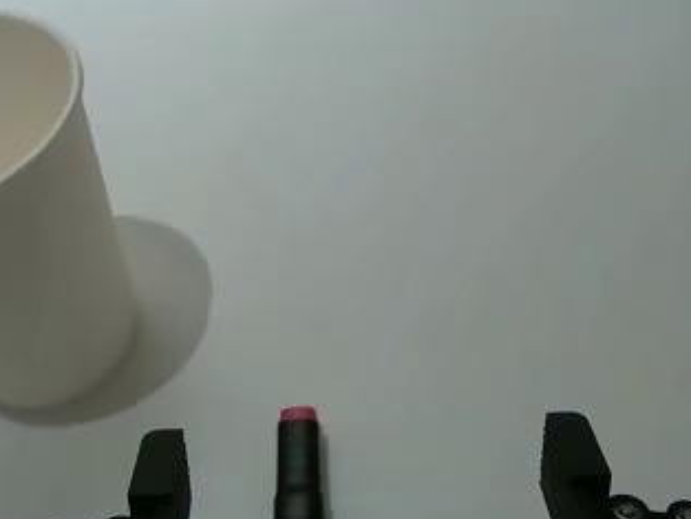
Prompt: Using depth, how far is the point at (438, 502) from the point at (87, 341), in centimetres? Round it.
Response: Close to 12 cm.

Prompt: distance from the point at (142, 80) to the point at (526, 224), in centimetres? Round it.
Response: 19 cm

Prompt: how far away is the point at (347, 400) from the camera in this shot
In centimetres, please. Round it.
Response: 30 cm, roughly.

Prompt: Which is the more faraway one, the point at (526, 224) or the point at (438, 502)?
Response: I'd go with the point at (526, 224).

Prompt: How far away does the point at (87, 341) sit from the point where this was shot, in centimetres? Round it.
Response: 28 cm from the camera.

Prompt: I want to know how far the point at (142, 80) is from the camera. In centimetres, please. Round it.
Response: About 41 cm.

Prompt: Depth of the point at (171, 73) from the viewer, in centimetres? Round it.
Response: It's roughly 41 cm from the lens.

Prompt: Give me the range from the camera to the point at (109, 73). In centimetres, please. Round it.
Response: Maybe 41 cm.

